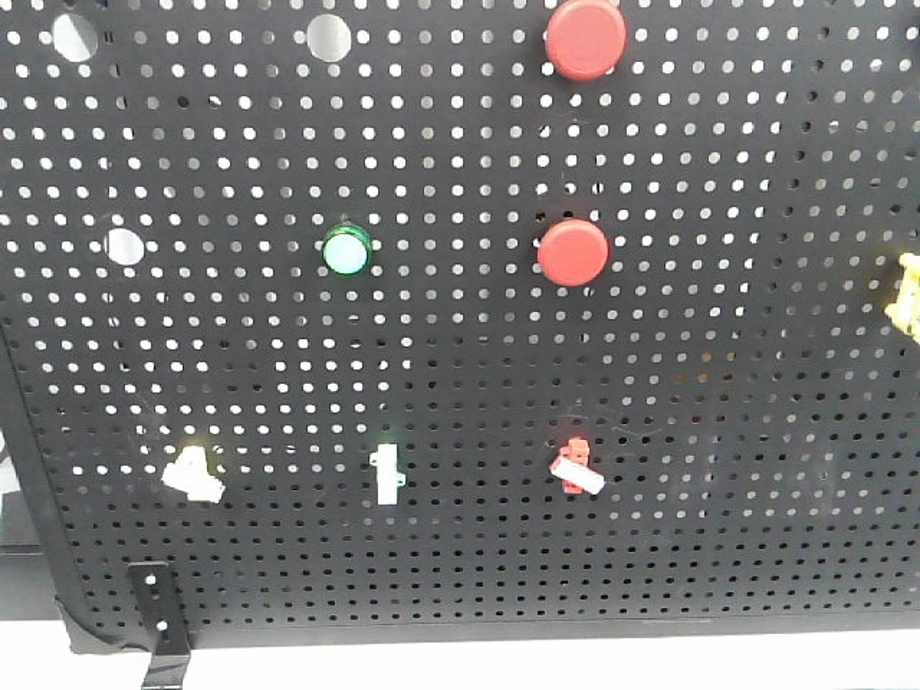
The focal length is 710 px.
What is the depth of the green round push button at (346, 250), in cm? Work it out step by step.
Physical size: about 2.8 cm
Opposite edges: (328, 232), (364, 268)
Size in the image = sqrt((364 - 328)^2 + (268 - 232)^2) = 51 px
Distance from the camera = focal length * physical size / size in the image = 710 * 2.8 / 51 = 39.0 cm
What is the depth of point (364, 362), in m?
0.44
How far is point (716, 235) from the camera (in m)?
0.41
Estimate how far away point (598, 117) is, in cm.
38.2
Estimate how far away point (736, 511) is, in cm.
50.7
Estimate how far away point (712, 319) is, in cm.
44.0
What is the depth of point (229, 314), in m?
0.42
